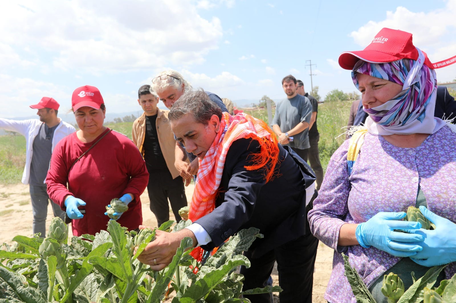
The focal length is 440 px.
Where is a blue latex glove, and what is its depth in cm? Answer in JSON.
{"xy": [387, 235], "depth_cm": 123.6}
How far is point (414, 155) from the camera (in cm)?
133.1
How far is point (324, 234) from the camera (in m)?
1.41
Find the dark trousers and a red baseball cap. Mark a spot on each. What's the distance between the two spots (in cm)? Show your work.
Dark trousers: at (287, 270), depth ~ 181.5 cm
Red baseball cap: at (384, 50), depth ~ 134.7 cm
Offset in the image plane ~ 84.1 cm
Depth offset = 181.5 - 134.7 = 46.8 cm
Total distance = sqrt(offset in the image plane**2 + depth offset**2) = sqrt(84.1**2 + 46.8**2) = 96.2 cm
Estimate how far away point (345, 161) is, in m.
1.43
